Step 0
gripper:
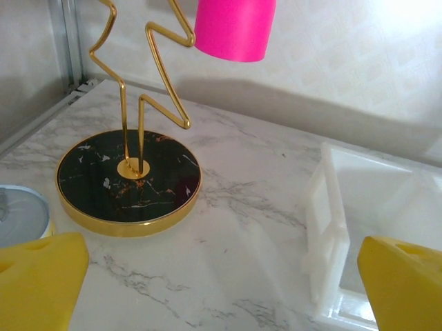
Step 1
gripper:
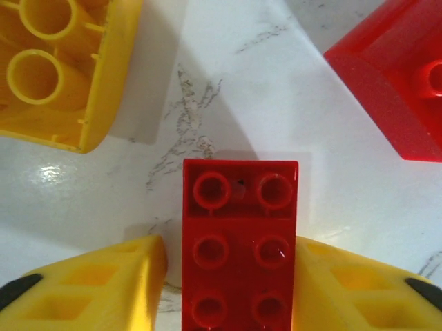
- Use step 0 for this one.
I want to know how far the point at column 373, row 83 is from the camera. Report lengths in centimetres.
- Around 44.2 cm
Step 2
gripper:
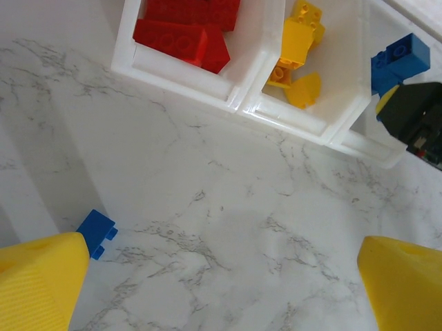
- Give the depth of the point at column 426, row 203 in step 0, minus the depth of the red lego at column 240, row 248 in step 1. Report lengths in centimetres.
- 22.0 cm
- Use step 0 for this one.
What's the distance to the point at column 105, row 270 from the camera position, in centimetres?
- Around 23.3 cm
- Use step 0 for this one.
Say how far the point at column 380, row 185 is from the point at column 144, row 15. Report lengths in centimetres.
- Around 42.9 cm
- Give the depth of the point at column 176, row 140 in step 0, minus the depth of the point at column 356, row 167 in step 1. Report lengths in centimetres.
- 26.3 cm
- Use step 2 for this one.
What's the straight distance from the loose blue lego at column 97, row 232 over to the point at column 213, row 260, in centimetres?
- Around 11.3 cm
